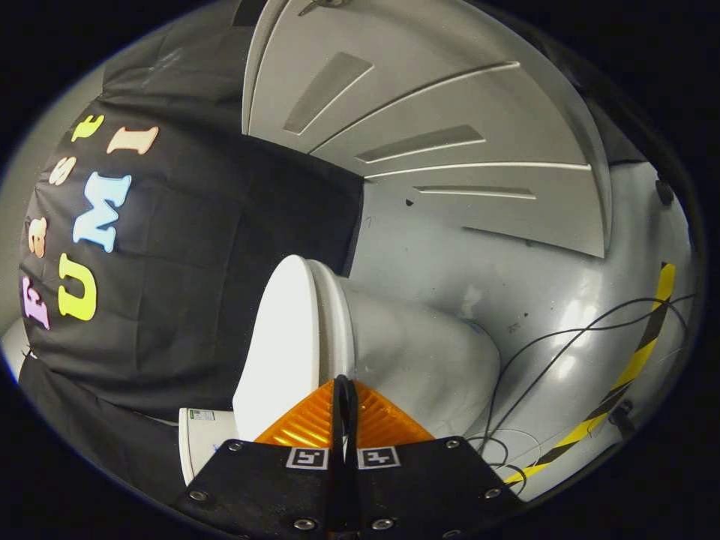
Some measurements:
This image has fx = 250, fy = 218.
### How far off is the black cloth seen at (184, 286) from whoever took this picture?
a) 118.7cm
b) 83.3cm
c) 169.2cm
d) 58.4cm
b

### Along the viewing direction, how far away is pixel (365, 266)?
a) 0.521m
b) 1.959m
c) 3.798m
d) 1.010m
d

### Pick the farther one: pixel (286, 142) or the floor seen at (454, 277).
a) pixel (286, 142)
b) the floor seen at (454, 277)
b

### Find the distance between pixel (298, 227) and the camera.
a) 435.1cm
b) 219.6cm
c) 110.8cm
c

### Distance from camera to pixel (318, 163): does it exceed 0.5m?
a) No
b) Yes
b

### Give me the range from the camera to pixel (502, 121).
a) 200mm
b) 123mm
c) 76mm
b

